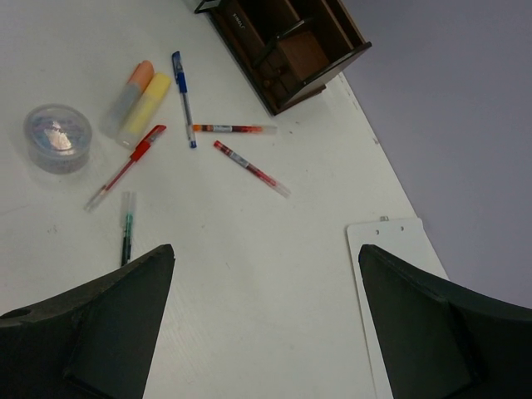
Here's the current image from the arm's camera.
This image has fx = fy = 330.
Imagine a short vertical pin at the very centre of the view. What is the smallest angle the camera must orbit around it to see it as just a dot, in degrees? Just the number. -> 34
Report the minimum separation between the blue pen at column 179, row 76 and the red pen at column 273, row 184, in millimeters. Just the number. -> 29
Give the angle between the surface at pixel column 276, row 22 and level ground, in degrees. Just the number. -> 88
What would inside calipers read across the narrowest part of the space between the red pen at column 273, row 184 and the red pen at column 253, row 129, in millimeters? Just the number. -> 14
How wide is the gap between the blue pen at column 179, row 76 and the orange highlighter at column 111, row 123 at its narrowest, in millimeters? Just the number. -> 36
